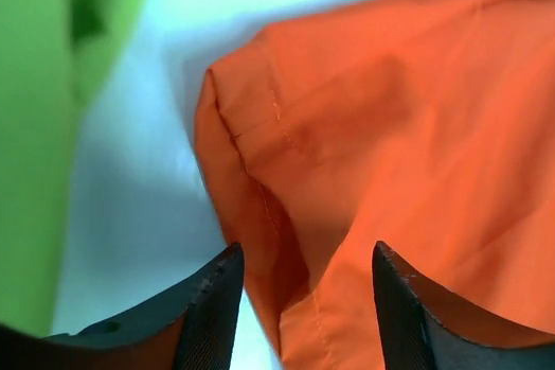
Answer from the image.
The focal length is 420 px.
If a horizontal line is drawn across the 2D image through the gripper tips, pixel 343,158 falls above it.
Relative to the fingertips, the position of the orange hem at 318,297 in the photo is lower.
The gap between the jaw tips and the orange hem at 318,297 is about 4 cm.
